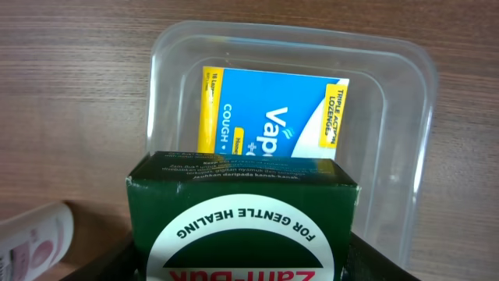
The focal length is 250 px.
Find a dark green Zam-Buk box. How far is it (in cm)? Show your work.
Location: (242, 218)
Edges: (131, 216), (352, 216)
Span in pixels = 352 - 131 = 221 px
Physical span: about 6.4 cm
Distance from the camera = focal length * physical span / span in pixels = 250 * 6.4 / 221 = 7.2 cm
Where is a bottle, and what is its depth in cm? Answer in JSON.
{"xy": [37, 231], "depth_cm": 19.5}
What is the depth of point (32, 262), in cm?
19.2
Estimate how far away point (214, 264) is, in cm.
7.7
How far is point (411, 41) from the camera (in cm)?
20.6
